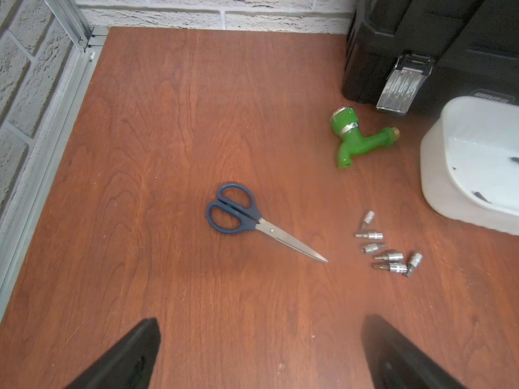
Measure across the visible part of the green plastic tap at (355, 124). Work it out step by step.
Physical size ≈ 7.1 cm
Opposite edges: (347, 106), (369, 151)
Size in pixels = √((369 - 347)² + (151 - 106)²) = 50 px
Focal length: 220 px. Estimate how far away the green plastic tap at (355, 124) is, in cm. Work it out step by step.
Distance = focal length · physical size / size in pixels = 220 · 7.1 / 50 = 31.2 cm
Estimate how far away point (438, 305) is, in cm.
26.6
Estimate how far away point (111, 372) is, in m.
0.065
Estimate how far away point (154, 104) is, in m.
0.362
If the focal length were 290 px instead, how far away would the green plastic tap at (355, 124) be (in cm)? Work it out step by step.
Distance = focal length · physical size / size in pixels = 290 · 7.1 / 50 = 41.2 cm
